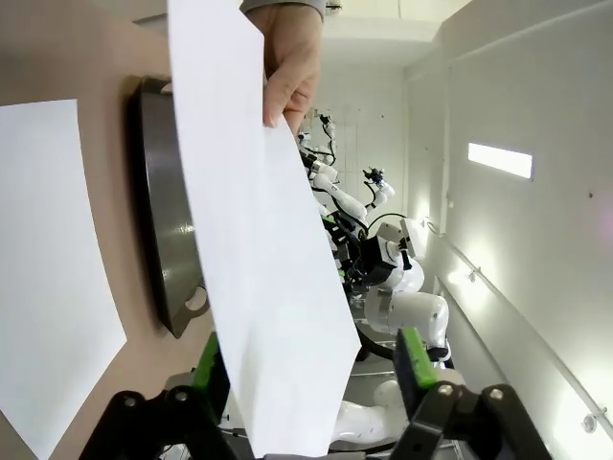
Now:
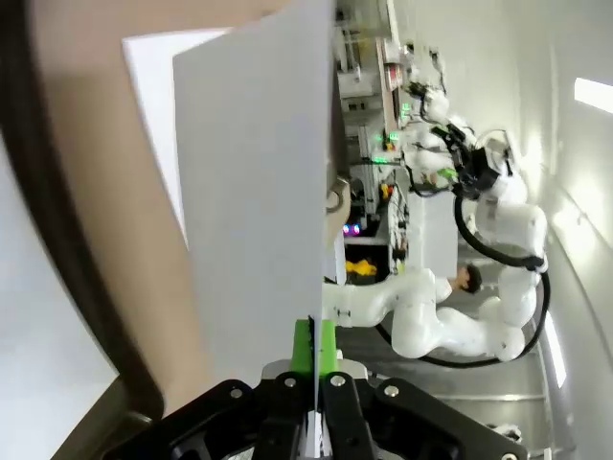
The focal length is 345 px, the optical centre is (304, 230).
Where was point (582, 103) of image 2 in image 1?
[475, 163]
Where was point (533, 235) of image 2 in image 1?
[434, 327]
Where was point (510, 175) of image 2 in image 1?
[407, 268]
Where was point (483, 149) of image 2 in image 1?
[375, 238]
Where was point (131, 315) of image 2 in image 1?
out of view
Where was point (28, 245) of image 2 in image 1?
out of view
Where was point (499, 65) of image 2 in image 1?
[390, 128]
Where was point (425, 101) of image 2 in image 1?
[313, 168]
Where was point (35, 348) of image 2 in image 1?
out of view
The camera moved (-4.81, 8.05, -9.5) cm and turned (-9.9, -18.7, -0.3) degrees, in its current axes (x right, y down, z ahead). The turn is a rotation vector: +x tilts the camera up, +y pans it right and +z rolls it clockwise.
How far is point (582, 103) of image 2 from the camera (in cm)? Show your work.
Match in image 1: (475, 163)
Lens distortion: too large to triangulate
Estimated depth: about 246.0 cm
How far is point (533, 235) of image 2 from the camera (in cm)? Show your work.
Match in image 1: (434, 327)
Lens distortion: too large to triangulate
Estimated depth: about 63.5 cm
